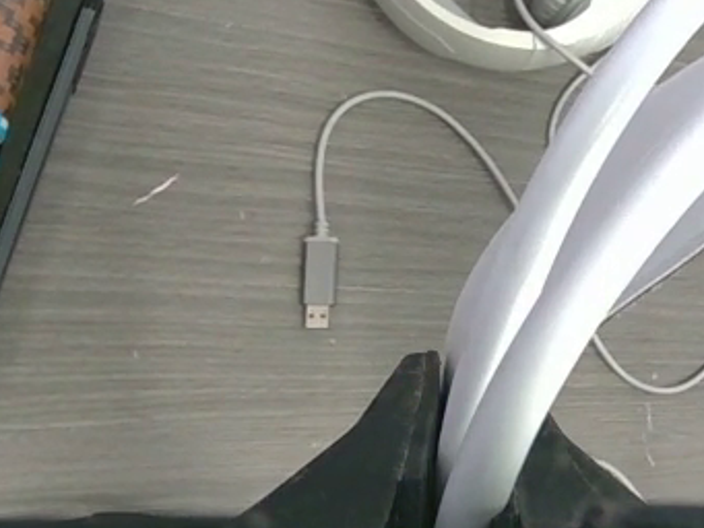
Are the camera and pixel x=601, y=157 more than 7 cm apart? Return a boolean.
true

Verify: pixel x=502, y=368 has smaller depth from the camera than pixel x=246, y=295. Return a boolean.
true

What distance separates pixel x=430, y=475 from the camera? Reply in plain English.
The distance from the camera to pixel x=430, y=475 comes out to 10.4 cm.

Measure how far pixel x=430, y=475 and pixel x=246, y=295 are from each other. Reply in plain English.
As the crow flies, pixel x=430, y=475 to pixel x=246, y=295 is 35.6 cm.

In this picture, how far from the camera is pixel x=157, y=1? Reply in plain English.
The scene depth at pixel x=157, y=1 is 46.3 cm.

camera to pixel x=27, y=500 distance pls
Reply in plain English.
In this image, the depth of pixel x=27, y=500 is roughly 40.7 cm.

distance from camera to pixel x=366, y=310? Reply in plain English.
Measured from the camera, pixel x=366, y=310 is 47.4 cm away.

